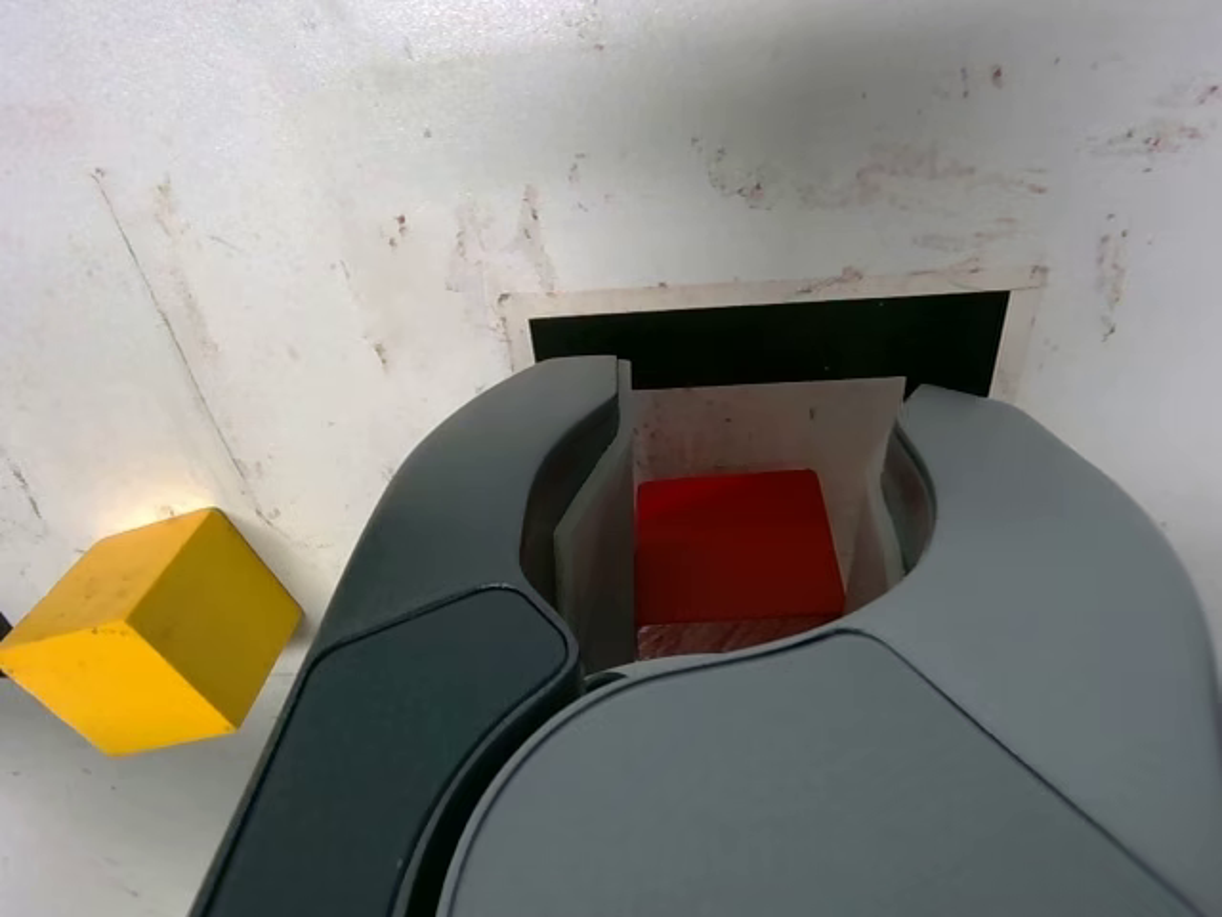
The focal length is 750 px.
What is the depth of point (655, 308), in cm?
15.3
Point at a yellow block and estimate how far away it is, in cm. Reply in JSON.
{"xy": [149, 648], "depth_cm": 16.0}
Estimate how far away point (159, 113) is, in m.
0.136
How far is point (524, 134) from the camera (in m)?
0.135
